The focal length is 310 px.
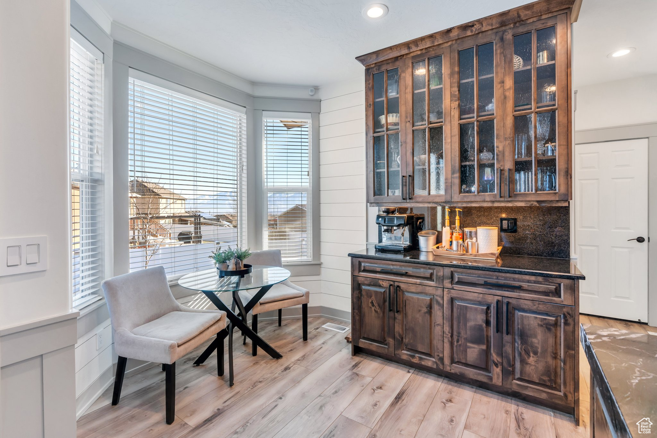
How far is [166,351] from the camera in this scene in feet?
6.19

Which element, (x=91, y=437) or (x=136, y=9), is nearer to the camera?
(x=91, y=437)

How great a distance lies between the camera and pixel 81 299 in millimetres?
2111

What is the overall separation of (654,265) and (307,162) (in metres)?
3.95

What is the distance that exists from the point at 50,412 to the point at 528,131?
9.84ft

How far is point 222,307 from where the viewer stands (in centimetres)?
248

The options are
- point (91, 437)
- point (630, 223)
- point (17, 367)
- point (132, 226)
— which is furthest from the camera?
point (630, 223)

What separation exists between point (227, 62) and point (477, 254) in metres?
2.95

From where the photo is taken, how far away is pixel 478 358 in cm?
221

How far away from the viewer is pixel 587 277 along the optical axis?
12.0ft

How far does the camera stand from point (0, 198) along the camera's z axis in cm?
101

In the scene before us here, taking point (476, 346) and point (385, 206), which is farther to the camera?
point (385, 206)

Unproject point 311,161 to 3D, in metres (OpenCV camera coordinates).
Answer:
(-0.21, -0.71, 3.77)

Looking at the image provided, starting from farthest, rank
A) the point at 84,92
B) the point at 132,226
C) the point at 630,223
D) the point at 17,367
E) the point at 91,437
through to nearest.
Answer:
the point at 630,223
the point at 132,226
the point at 84,92
the point at 91,437
the point at 17,367

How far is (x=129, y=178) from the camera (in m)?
2.54

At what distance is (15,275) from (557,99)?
9.87 feet

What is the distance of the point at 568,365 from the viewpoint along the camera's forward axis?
6.28ft

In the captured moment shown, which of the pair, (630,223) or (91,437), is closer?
(91,437)

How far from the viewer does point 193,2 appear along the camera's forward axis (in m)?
2.18

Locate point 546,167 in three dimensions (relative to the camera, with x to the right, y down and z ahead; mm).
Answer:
(1535, -360, 2162)

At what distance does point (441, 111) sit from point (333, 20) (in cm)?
112

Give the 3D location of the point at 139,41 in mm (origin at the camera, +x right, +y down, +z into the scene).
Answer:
(-1589, -1490, 2580)

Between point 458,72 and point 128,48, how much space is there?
269 cm
